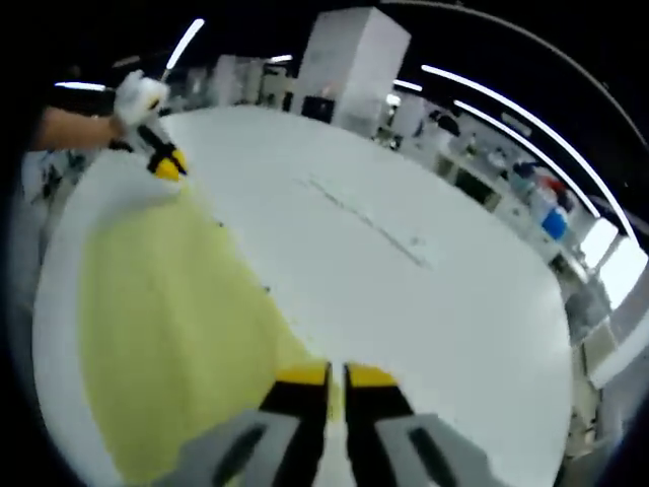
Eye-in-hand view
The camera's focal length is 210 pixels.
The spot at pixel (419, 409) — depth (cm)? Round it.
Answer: About 14 centimeters.
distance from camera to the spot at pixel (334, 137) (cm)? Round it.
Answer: About 75 centimeters.
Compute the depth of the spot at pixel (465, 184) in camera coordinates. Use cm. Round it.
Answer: About 244 centimeters.
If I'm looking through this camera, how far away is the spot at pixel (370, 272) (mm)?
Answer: About 248 millimeters.
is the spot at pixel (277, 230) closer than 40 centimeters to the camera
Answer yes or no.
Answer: Yes.
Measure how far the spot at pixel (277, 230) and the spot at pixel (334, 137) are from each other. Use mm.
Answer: About 676 millimeters.
